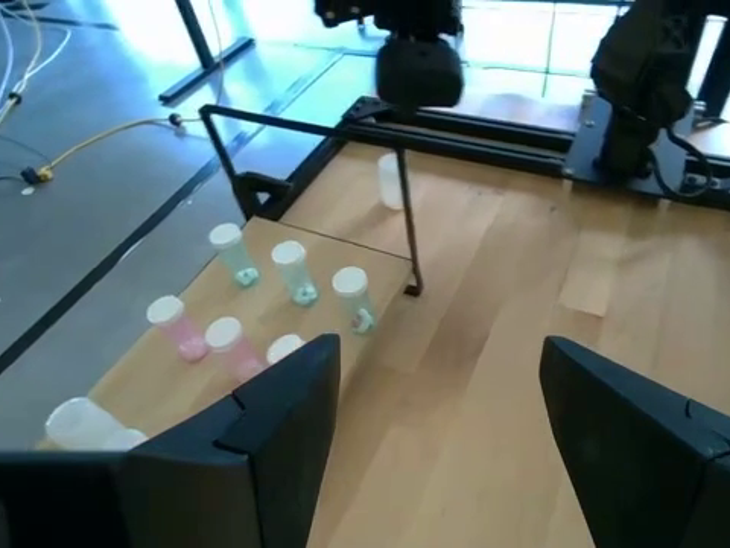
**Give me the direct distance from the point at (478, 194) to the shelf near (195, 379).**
1.2 feet

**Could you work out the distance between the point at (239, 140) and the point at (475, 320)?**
7.2 feet

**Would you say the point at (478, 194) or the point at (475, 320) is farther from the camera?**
the point at (478, 194)

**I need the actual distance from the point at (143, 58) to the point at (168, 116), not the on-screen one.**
2.7 feet

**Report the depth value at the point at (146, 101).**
9.2 feet

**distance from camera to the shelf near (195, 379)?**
1.4 feet

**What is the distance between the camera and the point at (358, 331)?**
1.4 feet

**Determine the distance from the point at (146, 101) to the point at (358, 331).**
9.4 feet

